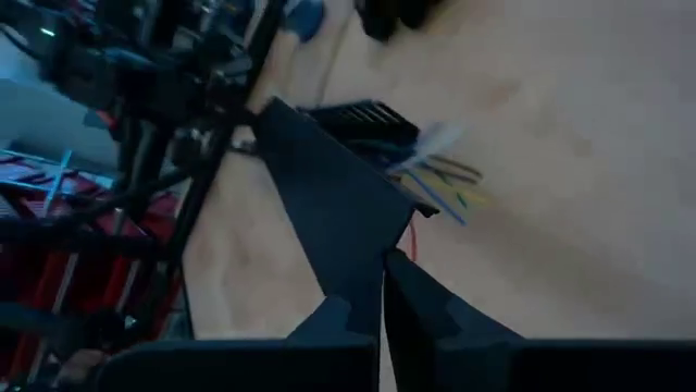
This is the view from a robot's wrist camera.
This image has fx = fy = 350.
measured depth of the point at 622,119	18.6 centimeters.
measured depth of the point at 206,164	71.0 centimeters.
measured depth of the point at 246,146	61.7 centimeters.
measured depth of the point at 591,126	19.8 centimeters.
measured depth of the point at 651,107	17.7 centimeters.
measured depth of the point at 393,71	35.6 centimeters.
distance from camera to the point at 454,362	5.2 centimeters.
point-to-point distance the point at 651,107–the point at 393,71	22.6 centimeters.
